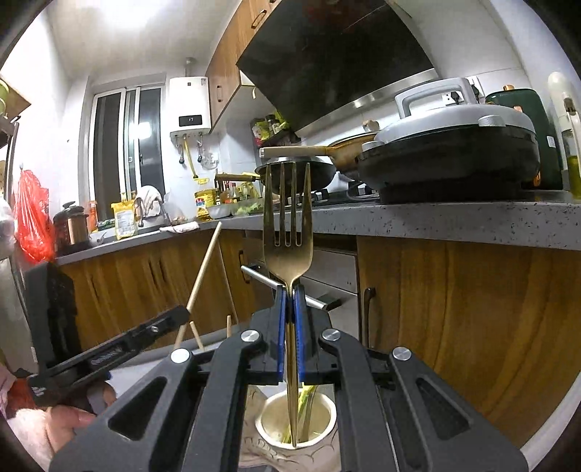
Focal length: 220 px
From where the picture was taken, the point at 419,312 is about 0.278 m away.
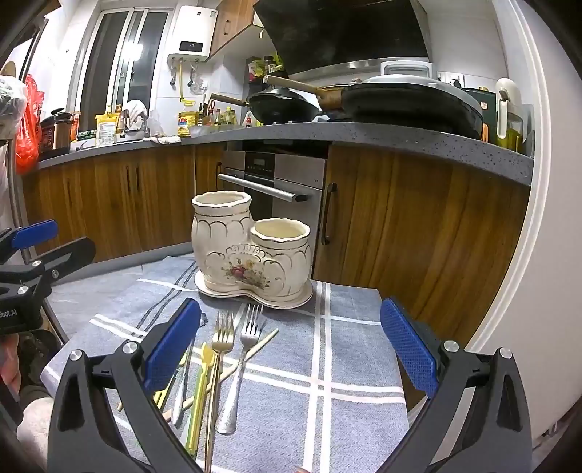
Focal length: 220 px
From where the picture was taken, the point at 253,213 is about 0.794 m away.
